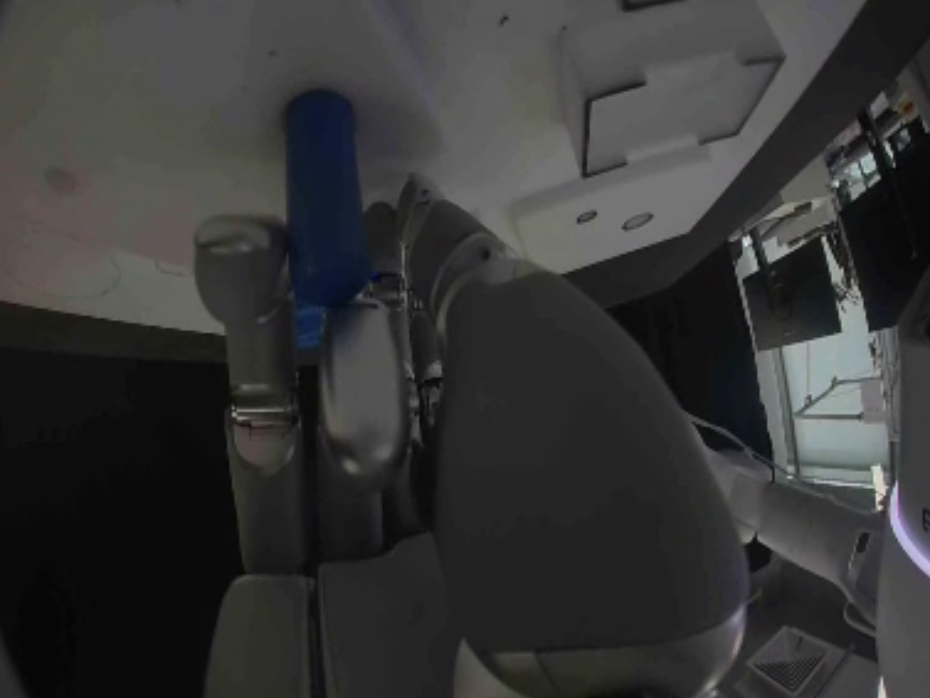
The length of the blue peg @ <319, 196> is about 1.6 inches.
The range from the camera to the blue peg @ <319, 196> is 2.3 inches.
